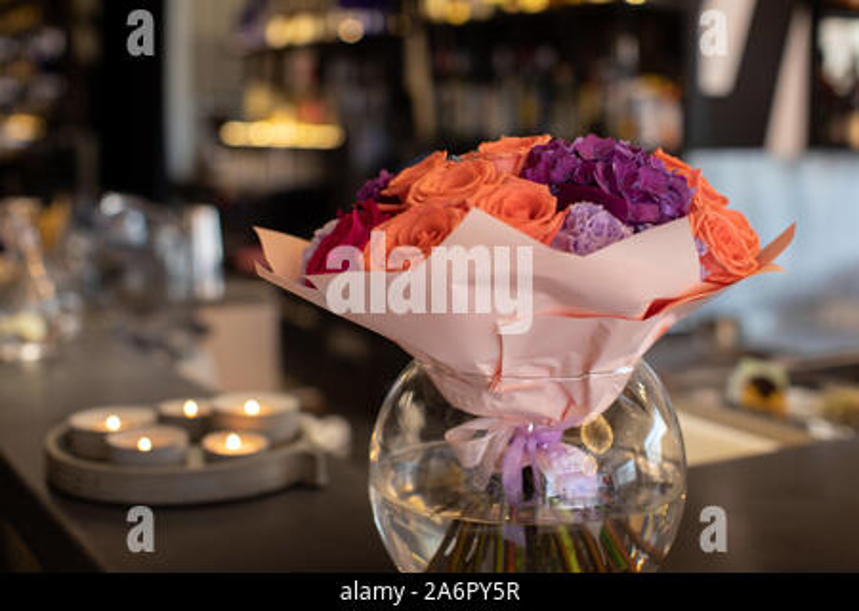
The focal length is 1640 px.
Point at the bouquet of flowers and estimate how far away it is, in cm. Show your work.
Pixel: (525, 281)
Edges: (266, 277), (785, 247)
Size in pixels = √((785 - 266)² + (277 - 247)²) = 520 px
Physical size ≈ 30.9 cm
Depth = focal length · physical size / size in pixels = 1640 · 30.9 / 520 = 97.5 cm
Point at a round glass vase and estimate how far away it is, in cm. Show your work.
Pixel: (543, 518)
Edges: (371, 487), (684, 491)
Size in pixels = √((684 - 371)² + (491 - 487)²) = 313 px
Physical size ≈ 19.7 cm
Depth = focal length · physical size / size in pixels = 1640 · 19.7 / 313 = 103.2 cm
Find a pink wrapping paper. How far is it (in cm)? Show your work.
Pixel: (556, 338)
Edges: (270, 281), (774, 270)
Size in pixels = √((774 - 270)² + (281 - 270)²) = 504 px
Physical size ≈ 30.0 cm
Depth = focal length · physical size / size in pixels = 1640 · 30.0 / 504 = 97.6 cm
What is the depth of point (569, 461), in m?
1.012
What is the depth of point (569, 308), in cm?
95.7
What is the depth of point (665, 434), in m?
1.040
